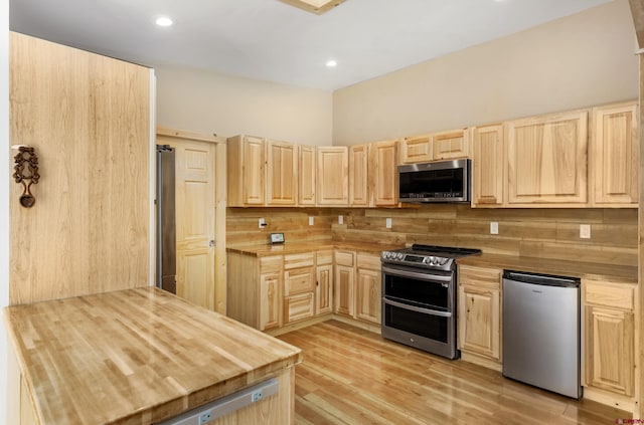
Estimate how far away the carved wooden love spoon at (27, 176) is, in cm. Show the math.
Opposite edges: (26, 145), (26, 208)
Actual span across the line of sight ~ 32.5 cm
Apparent span = 208 - 145 = 63 px
Focal length ~ 370 px
Depth = focal length * actual span / apparent span = 370 * 32.5 / 63 = 190.9 cm
